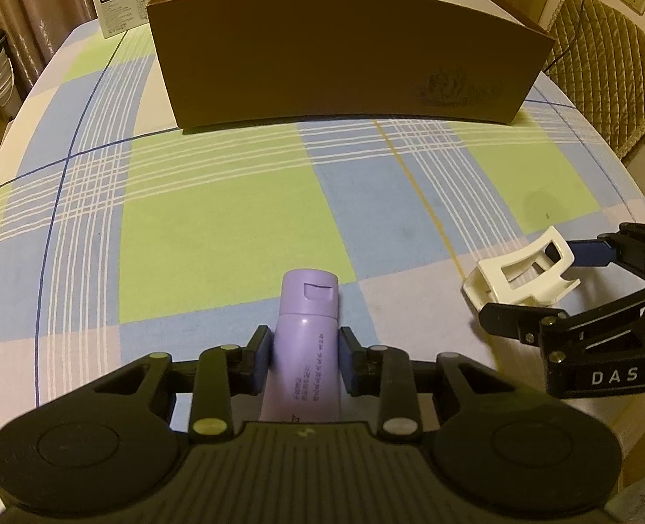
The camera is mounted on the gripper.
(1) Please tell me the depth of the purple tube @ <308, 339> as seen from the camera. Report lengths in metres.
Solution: Approx. 0.138 metres.
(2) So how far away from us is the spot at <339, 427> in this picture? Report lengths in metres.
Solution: Approx. 0.062 metres.
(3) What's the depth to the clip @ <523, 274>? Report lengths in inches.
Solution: Approx. 7.5 inches.
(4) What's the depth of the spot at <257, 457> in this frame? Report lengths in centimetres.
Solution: Approx. 5.2 centimetres.
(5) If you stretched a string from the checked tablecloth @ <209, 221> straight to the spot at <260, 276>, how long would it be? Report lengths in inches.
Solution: Approx. 2.1 inches.
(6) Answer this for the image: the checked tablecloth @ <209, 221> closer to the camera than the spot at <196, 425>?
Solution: No.
